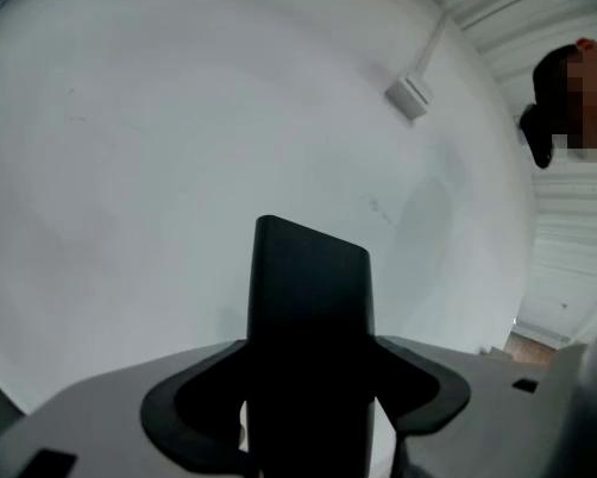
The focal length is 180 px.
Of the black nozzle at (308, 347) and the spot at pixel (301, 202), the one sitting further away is the spot at pixel (301, 202).
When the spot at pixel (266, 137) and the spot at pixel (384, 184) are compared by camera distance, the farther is the spot at pixel (384, 184).
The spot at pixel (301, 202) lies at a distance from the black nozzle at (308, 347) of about 197 mm.
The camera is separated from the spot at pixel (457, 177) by 361 mm.
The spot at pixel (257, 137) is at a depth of 231 mm.
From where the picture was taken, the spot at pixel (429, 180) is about 327 mm away.
